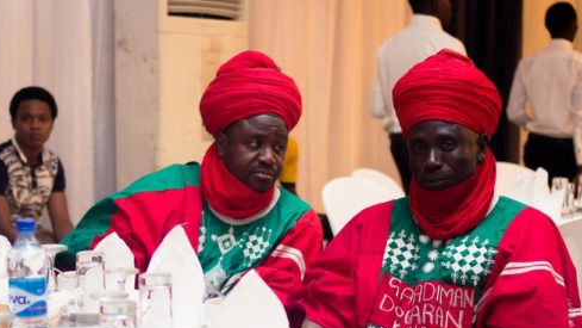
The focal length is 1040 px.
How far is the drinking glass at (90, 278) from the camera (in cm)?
214.8
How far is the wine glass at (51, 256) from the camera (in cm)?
215.8
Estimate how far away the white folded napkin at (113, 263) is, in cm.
225.8
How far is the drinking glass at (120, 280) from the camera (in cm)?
209.2
